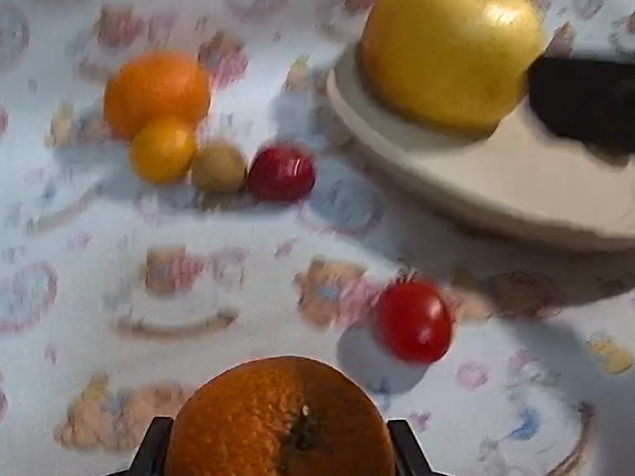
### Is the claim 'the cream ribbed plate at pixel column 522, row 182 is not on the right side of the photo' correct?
no

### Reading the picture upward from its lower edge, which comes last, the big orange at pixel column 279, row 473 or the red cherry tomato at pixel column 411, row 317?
the red cherry tomato

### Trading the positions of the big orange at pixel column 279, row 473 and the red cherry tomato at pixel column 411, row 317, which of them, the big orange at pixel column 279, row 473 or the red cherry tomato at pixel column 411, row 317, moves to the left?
the red cherry tomato

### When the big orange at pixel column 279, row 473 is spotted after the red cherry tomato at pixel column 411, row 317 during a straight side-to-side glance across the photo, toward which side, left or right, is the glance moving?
left

